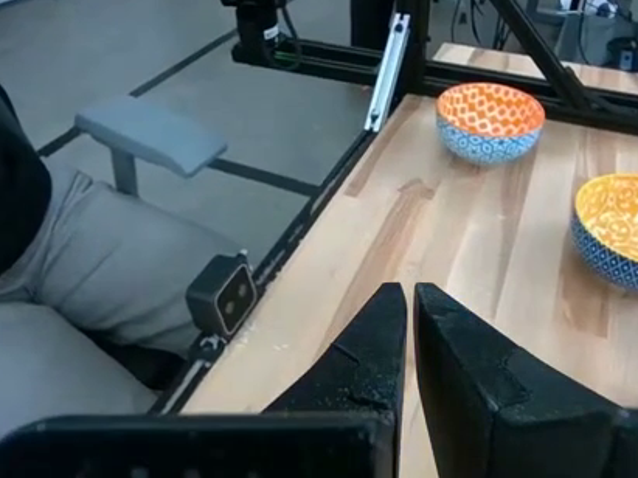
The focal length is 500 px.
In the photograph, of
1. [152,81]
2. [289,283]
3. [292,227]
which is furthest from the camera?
[152,81]

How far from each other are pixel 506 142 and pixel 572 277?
0.159 meters

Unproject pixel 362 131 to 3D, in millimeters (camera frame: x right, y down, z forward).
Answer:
(55, -134, 629)

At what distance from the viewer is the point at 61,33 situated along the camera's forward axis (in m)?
3.055

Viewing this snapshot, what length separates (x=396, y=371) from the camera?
0.227ft

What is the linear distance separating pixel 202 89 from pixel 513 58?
1930 millimetres

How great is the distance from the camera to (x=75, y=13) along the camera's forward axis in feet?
10.829

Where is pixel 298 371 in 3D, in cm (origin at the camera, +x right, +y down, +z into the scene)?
(-1.4, 9.8, 38.2)

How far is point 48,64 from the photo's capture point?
2.720 m

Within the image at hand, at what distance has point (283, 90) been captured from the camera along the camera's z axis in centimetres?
240.2

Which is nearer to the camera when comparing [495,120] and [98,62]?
[495,120]

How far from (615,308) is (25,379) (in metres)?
0.578

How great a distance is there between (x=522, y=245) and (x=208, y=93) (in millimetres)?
2175

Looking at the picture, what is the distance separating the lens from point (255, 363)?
1.282 ft

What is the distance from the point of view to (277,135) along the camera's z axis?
83.10 inches

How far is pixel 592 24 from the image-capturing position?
103.33 inches

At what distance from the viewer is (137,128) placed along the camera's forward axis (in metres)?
0.685

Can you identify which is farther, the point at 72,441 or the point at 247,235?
the point at 247,235

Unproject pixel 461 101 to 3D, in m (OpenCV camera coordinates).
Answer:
(0.168, -0.161, 0.580)

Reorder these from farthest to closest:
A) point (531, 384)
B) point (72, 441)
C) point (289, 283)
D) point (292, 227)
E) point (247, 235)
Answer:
1. point (247, 235)
2. point (292, 227)
3. point (289, 283)
4. point (531, 384)
5. point (72, 441)

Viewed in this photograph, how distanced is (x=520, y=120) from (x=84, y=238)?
0.534m

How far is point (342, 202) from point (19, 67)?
2807 millimetres

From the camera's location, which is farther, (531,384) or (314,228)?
(314,228)
